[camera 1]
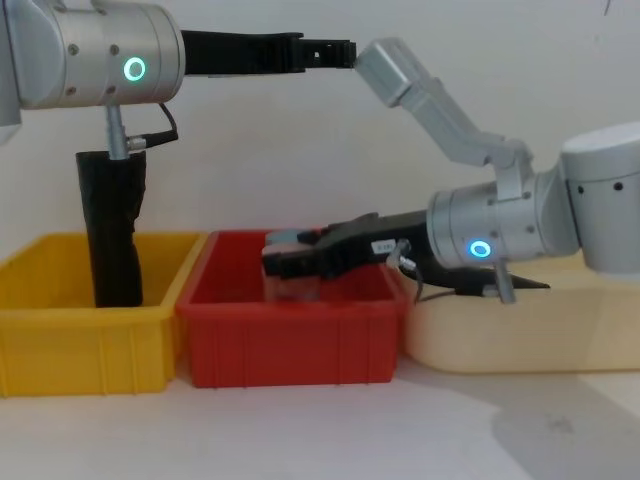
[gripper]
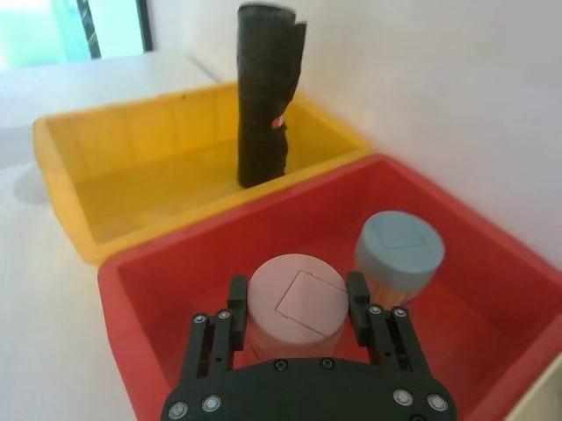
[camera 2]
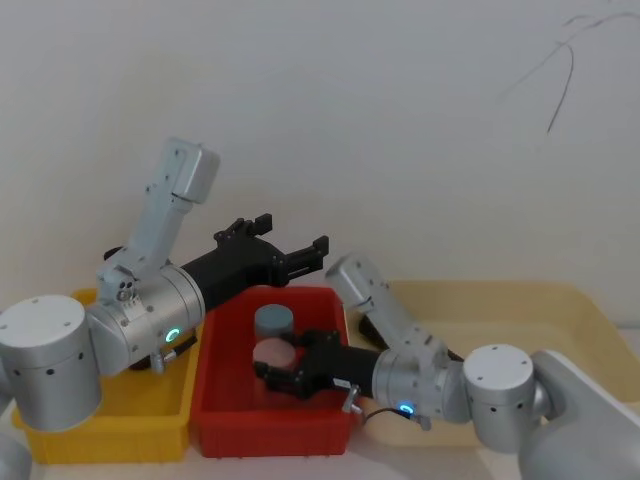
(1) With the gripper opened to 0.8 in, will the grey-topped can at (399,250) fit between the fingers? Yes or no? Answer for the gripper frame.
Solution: no
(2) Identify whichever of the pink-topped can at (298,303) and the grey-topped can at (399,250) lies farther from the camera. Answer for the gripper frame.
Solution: grey-topped can
